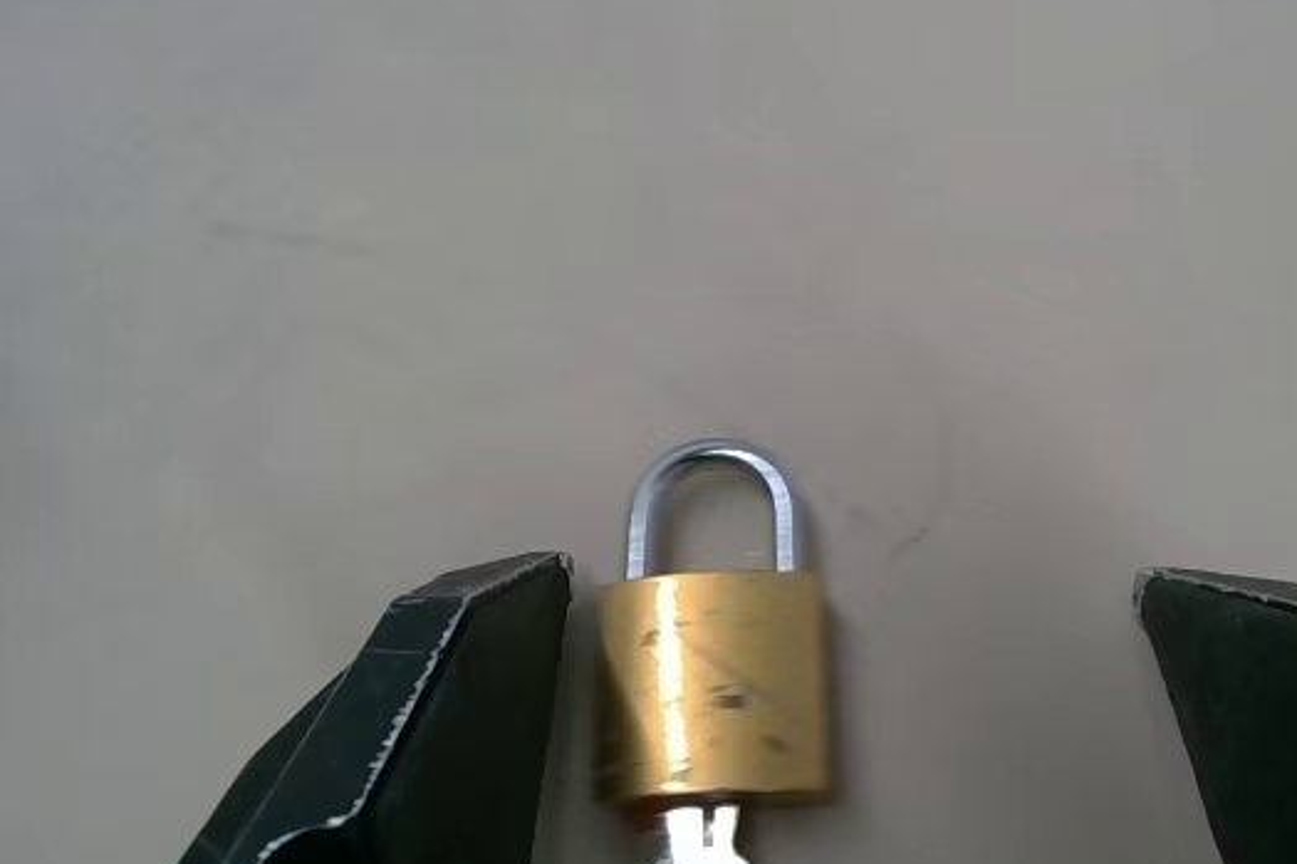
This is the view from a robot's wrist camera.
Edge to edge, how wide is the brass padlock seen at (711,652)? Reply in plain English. The span of the brass padlock seen at (711,652) from edge to edge is 2.2 centimetres.
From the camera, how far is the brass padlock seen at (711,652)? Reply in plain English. The depth of the brass padlock seen at (711,652) is 9.3 centimetres.
